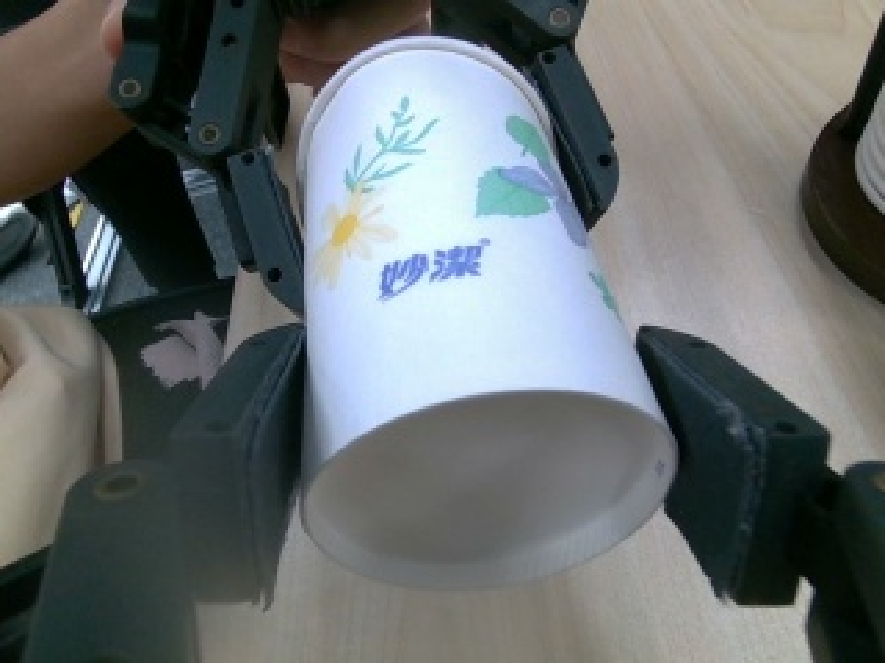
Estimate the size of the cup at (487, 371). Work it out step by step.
Real size ≈ 9.5 cm
Edges: (484, 50), (489, 583)
Size in pixels = √((489 - 484)² + (583 - 50)²) = 533 px
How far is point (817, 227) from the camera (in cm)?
18.5
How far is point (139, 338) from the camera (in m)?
0.347
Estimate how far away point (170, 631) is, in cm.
4.7
